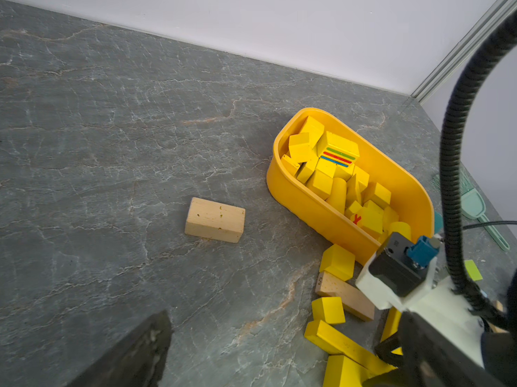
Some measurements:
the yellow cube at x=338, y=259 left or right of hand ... right
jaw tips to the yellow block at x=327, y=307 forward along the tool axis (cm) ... 11.3
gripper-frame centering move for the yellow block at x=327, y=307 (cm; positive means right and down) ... [5.3, 12.8]
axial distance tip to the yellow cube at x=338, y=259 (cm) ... 16.0
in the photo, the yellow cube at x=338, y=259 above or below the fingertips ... above
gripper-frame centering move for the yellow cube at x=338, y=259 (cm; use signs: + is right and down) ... [7.5, 10.8]
